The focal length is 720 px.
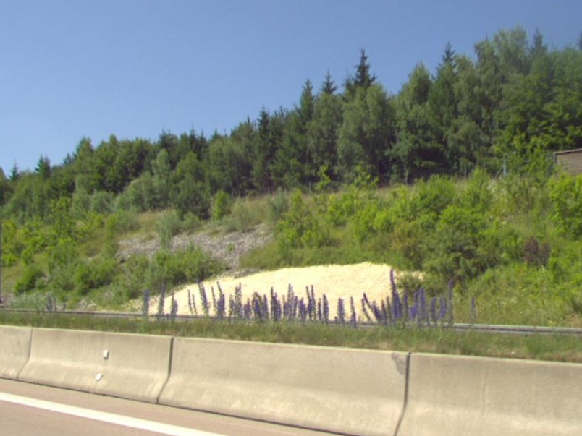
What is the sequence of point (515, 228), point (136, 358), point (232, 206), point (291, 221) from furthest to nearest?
point (232, 206) → point (291, 221) → point (515, 228) → point (136, 358)

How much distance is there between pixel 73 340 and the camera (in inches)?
410

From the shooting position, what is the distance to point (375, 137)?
74811 millimetres

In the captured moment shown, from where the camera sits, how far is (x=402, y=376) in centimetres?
669

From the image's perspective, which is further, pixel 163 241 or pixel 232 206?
pixel 232 206

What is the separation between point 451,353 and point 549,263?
87.0 ft

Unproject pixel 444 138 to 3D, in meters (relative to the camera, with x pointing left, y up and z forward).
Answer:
(-14.60, 7.28, 69.25)

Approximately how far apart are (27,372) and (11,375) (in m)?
0.34

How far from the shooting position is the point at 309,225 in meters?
50.8

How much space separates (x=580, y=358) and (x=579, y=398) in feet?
1.42

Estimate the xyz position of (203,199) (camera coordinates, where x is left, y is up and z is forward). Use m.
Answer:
(8.09, 1.57, 67.45)

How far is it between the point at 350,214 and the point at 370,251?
6.70 m

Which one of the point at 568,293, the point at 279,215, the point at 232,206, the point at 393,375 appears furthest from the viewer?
the point at 232,206

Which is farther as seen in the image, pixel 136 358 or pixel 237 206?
pixel 237 206

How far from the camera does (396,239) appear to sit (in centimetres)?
3971

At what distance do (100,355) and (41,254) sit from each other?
228 ft

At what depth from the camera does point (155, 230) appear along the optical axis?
67.4 meters

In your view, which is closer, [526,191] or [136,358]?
[136,358]

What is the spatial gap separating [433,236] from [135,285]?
82.9ft

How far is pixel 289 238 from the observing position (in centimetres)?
4815

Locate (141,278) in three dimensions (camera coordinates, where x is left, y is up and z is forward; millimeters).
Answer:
(11409, -4521, 54928)

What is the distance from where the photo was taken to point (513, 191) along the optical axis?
40871 mm

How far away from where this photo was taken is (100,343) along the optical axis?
998cm
